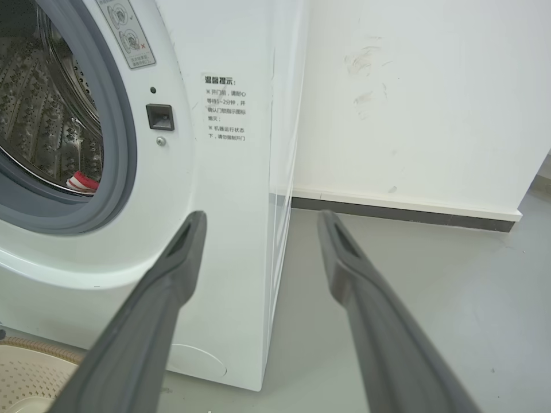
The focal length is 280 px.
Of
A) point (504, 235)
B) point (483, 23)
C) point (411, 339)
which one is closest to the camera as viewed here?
point (411, 339)

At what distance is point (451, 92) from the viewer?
0.721m

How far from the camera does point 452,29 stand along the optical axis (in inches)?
25.58

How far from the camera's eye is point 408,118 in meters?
0.771

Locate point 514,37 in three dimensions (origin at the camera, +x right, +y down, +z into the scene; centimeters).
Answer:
(54.3, -38.4, 63.9)

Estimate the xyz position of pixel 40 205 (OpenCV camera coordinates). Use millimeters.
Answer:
(-334, -1, 373)

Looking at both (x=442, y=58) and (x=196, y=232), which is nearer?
(x=196, y=232)

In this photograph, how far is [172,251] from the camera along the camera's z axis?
0.089 metres

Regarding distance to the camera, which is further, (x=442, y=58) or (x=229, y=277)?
(x=442, y=58)

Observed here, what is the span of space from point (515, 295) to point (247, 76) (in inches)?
34.13

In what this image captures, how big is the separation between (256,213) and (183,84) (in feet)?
0.409

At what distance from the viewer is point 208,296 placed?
34.2cm

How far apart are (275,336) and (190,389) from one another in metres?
0.189

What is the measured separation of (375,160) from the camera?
2.787 feet

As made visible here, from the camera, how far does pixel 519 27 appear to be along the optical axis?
0.627 m

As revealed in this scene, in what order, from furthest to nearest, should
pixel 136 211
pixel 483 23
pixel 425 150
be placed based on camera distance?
pixel 425 150
pixel 483 23
pixel 136 211

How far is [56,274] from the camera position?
0.390 metres

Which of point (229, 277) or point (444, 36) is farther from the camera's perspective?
point (444, 36)

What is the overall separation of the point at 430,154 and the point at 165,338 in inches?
35.10

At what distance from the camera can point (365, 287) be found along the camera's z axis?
79mm

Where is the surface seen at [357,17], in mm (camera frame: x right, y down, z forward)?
(192, -448, 664)

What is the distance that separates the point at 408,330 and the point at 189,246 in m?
0.065

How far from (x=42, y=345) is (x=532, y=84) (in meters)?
1.130
